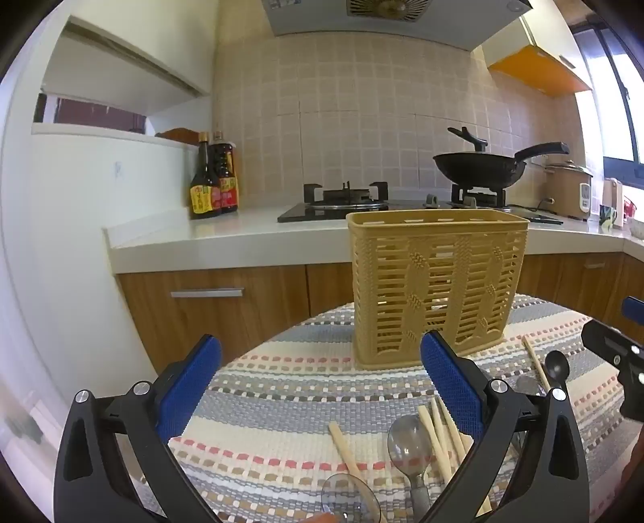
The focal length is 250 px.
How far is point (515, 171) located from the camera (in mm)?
477

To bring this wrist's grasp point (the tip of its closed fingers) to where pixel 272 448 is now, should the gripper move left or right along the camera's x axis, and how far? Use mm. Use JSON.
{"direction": "left", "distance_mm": 38}

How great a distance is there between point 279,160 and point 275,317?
0.66 metres

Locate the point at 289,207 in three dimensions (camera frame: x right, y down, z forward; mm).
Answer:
(-102, -185, 757)

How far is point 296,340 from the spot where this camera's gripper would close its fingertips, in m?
0.17

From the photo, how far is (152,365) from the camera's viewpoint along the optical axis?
45.4 centimetres

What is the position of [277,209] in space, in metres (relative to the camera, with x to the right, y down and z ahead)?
(-0.134, -0.176, 0.736)

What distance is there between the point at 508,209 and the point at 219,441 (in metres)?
0.79

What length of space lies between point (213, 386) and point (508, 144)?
51.93 inches

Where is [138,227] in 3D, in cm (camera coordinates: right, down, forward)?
(-42.4, -9.1, 45.3)

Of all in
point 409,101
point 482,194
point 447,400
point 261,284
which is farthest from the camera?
point 409,101

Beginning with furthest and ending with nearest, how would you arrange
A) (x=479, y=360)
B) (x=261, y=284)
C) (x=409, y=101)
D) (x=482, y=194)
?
1. (x=409, y=101)
2. (x=482, y=194)
3. (x=261, y=284)
4. (x=479, y=360)

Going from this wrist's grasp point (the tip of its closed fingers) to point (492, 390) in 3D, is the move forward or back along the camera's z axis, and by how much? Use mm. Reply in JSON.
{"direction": "back", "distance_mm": 73}

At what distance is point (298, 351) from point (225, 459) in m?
0.15

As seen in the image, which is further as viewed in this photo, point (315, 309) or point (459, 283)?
point (315, 309)

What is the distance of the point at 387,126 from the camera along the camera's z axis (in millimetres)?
805

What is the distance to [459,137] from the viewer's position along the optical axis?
2.629ft

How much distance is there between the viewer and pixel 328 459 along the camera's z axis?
0.458 feet

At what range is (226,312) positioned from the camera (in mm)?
397

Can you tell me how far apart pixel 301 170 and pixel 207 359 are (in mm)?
869

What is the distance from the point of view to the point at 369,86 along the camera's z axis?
0.75m

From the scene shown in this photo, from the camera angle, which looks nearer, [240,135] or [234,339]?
[234,339]

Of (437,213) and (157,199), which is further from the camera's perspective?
(157,199)

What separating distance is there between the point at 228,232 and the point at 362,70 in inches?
33.41

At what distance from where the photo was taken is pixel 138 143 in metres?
0.41

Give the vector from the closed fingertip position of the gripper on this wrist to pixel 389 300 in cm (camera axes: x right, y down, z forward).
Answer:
(5.7, -0.6, 7.1)

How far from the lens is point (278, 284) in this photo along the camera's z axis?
0.38 metres
